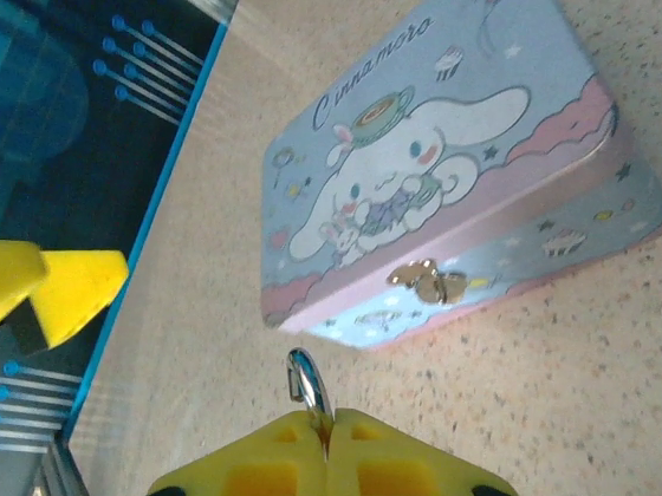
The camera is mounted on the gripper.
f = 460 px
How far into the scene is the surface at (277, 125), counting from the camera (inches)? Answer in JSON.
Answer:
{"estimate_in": 19}
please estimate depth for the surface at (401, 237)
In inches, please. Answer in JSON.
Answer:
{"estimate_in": 7}
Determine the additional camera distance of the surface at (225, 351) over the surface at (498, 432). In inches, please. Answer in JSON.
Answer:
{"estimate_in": 7}
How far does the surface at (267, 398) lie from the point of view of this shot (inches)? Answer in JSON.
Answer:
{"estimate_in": 13}
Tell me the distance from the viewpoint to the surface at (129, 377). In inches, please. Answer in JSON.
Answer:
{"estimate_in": 21}
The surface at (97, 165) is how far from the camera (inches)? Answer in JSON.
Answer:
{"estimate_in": 27}
